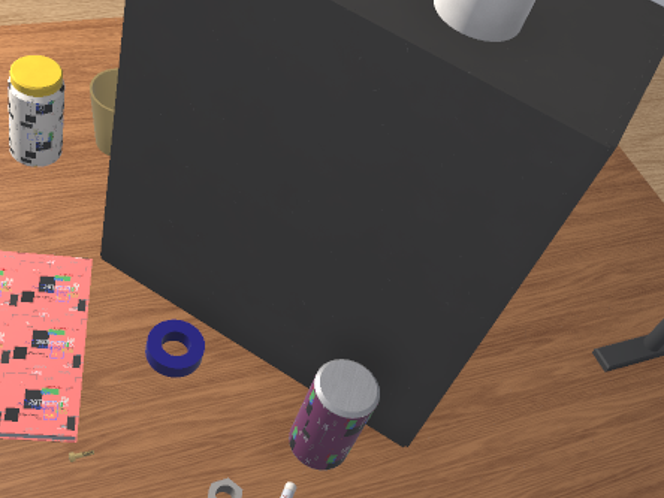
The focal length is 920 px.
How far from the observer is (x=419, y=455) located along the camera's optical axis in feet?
3.32

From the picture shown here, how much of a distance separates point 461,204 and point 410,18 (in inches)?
6.09

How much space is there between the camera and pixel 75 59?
4.173 feet

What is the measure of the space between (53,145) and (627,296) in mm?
765

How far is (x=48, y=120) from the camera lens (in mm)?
1073

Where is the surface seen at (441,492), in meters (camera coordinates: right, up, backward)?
(0.117, -0.260, -0.991)

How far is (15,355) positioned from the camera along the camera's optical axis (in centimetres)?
94.5

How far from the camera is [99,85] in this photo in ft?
3.75

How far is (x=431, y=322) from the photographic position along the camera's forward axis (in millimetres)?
869

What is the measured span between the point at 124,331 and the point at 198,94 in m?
0.32

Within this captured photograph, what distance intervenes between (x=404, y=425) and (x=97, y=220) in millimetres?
439

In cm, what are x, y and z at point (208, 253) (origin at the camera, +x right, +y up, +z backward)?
(-13.0, -0.5, -96.4)

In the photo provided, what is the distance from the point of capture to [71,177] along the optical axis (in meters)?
1.14

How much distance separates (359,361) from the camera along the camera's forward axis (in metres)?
0.96

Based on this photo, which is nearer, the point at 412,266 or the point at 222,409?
the point at 412,266
